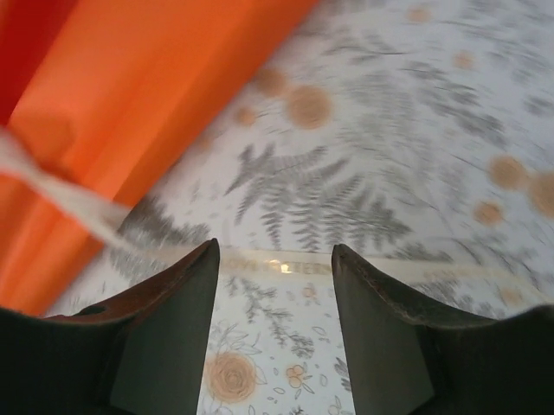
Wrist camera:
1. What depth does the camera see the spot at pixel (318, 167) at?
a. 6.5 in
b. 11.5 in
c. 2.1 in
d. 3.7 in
b.
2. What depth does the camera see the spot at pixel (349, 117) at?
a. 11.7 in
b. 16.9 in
a.
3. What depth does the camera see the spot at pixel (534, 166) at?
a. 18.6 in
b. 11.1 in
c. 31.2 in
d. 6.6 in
b.
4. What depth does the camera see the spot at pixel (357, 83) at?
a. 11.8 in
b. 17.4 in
a.
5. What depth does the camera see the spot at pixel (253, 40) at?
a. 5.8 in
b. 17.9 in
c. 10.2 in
c.
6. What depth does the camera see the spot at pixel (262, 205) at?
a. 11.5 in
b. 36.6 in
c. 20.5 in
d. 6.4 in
a.
